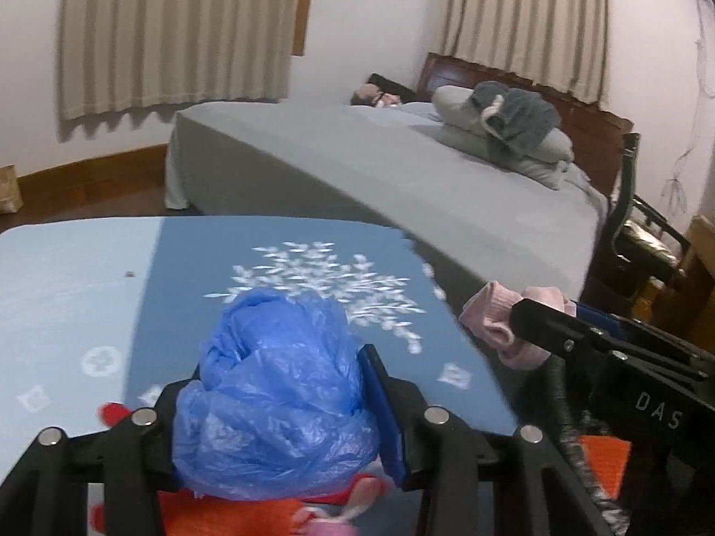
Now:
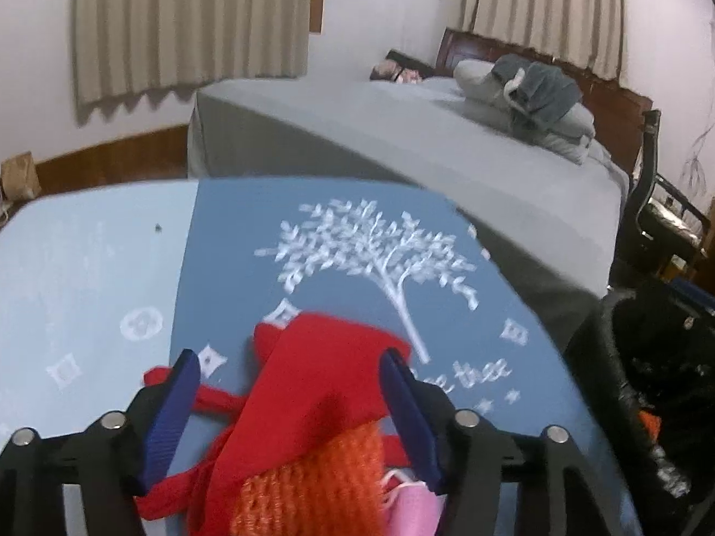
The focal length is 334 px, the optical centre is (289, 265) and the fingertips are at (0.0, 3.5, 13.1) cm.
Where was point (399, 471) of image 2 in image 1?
[320, 507]
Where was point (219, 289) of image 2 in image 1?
[171, 331]
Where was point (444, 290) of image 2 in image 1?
[387, 334]
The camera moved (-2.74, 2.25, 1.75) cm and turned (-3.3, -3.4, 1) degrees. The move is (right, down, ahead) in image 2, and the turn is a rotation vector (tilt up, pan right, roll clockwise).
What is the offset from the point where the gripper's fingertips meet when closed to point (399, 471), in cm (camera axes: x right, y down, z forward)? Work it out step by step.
Match in image 1: (320, 507)
Lens distortion: too large to triangulate
Depth: about 14.2 cm
Right of the camera: about 5.7 cm
Down from the camera: about 10.7 cm
Offset = (right, down, depth) - fingertips = (5.7, 10.7, 14.2) - (0.0, 3.5, 13.1) = (5.7, 7.2, 1.1) cm
Between the fingers? no
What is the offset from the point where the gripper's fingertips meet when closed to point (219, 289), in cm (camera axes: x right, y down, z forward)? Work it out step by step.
Match in image 1: (171, 331)
Lens distortion: too large to triangulate
Depth: about 25.6 cm
Right of the camera = (x - centre x) * depth / focal length = (219 - 289) * 25.6 / 334 = -5.4 cm
Down from the camera = (y - centre y) * depth / focal length = (289 - 265) * 25.6 / 334 = 1.8 cm
Offset = (right, down, depth) - fingertips = (-5.4, 1.8, 25.6) - (0.0, 3.5, 13.1) = (-5.4, -1.7, 12.5) cm
Between the fingers? no
